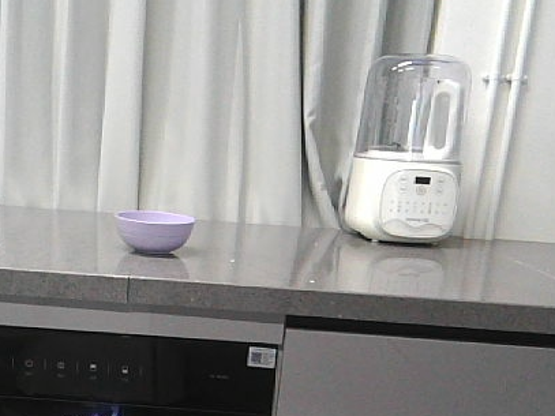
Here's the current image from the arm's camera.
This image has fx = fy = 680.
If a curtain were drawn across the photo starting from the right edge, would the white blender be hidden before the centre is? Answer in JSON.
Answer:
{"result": "yes"}
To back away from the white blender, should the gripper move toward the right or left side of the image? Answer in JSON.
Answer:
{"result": "left"}
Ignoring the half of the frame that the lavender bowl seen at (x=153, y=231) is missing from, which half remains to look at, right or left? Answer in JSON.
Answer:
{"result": "left"}
